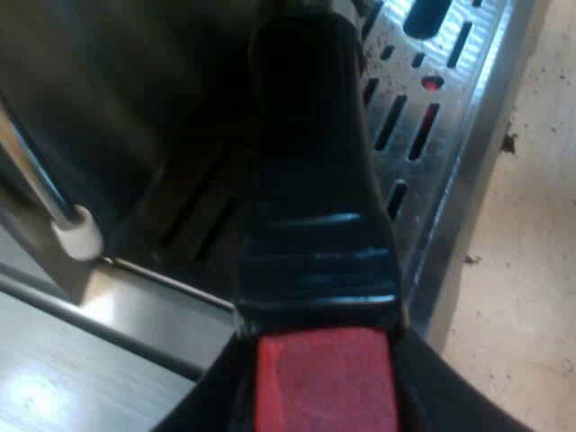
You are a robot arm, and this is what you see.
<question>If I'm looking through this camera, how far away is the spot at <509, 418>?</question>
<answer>The spot at <509, 418> sits about 7.6 cm away.</answer>
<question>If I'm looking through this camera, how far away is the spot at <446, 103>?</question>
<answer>The spot at <446, 103> sits about 25.5 cm away.</answer>
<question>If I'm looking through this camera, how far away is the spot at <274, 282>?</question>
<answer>The spot at <274, 282> sits about 8.4 cm away.</answer>
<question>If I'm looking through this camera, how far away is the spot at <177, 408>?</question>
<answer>The spot at <177, 408> sits about 8.1 cm away.</answer>
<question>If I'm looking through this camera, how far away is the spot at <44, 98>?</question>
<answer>The spot at <44, 98> sits about 16.3 cm away.</answer>
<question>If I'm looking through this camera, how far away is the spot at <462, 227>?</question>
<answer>The spot at <462, 227> sits about 22.6 cm away.</answer>
